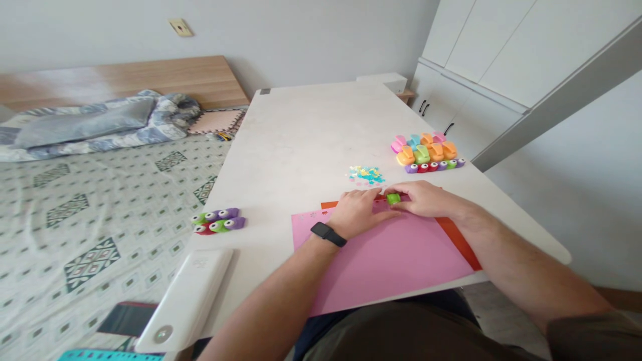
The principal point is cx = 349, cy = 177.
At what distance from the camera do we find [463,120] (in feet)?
3.237

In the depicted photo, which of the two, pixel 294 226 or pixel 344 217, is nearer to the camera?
pixel 344 217

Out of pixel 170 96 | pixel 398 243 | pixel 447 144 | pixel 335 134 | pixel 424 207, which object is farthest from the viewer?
pixel 170 96

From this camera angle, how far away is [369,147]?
507 millimetres

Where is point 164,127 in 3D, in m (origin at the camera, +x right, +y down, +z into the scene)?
(-1.216, -0.439, 1.027)

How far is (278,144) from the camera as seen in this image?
1.742 ft

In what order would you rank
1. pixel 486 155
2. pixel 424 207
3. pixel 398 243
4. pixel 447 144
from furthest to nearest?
pixel 486 155 → pixel 447 144 → pixel 398 243 → pixel 424 207

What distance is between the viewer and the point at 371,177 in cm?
41.6

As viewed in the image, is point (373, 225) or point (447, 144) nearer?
point (373, 225)

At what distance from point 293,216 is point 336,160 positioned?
23.5cm

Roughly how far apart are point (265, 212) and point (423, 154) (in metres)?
0.441

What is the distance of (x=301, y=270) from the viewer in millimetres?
217

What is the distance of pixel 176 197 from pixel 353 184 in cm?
96.4

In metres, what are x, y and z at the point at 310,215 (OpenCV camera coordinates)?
(-0.082, 0.108, 0.345)

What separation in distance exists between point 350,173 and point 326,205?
0.428ft

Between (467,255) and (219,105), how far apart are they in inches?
77.00

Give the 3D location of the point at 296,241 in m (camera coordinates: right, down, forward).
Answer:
(-0.103, 0.167, 0.311)

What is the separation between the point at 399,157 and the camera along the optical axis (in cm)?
45.0

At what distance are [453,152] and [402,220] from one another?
0.961 ft

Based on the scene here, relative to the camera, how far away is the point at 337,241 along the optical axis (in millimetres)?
247

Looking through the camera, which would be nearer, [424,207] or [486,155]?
[424,207]

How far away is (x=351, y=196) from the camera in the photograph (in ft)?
0.969

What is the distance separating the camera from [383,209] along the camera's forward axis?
34.5cm
